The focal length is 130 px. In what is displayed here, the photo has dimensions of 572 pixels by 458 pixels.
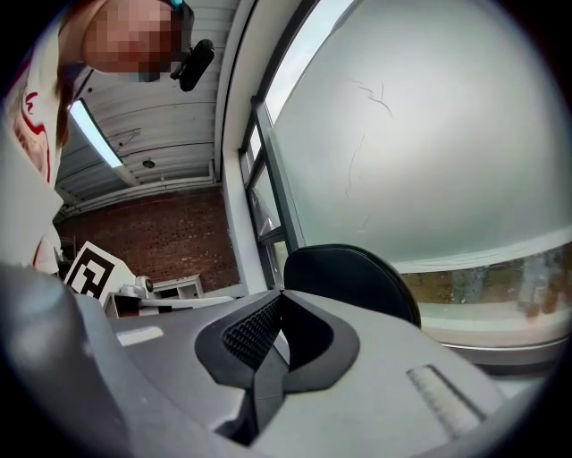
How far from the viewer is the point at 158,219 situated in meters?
2.111

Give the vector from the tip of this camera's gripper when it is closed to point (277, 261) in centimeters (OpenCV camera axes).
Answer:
(-6.3, 40.8, 166.3)

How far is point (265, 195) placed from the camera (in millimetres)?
1584

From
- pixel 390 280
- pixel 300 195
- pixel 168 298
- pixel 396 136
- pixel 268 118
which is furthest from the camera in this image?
pixel 168 298

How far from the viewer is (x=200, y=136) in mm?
1676

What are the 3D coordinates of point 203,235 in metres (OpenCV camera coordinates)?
(-1.573, 0.172, 2.466)

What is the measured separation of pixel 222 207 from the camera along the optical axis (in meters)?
2.717

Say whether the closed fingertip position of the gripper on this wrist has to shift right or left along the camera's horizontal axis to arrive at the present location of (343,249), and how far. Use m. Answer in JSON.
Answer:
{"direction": "right", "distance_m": 0.112}

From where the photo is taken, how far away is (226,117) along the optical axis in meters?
1.272

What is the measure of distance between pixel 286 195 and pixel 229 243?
2088 millimetres

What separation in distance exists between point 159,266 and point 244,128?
109.36 inches

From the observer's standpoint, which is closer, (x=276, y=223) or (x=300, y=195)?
(x=300, y=195)

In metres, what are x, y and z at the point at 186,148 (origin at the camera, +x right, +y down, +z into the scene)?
(-1.592, -1.307, 1.778)

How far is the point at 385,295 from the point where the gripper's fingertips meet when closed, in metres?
0.166

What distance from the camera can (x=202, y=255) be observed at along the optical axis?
239.6 cm

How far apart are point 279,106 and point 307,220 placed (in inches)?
39.62

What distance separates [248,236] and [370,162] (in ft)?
5.174

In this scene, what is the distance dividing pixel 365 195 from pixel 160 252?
3139 millimetres

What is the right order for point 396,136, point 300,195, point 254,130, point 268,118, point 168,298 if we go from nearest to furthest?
point 396,136, point 300,195, point 268,118, point 254,130, point 168,298

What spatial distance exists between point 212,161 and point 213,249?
68.18 inches

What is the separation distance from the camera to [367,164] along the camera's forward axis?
46.4 centimetres

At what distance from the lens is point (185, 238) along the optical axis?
2.305 m

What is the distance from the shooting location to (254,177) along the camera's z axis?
5.213 ft

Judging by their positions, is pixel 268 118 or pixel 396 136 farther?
pixel 268 118

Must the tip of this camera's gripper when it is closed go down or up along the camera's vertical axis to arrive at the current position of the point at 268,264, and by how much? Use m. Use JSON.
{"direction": "down", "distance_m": 0.446}

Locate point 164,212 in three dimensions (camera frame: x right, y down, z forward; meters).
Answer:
(-2.350, -0.289, 2.177)

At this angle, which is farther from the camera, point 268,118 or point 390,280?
point 268,118
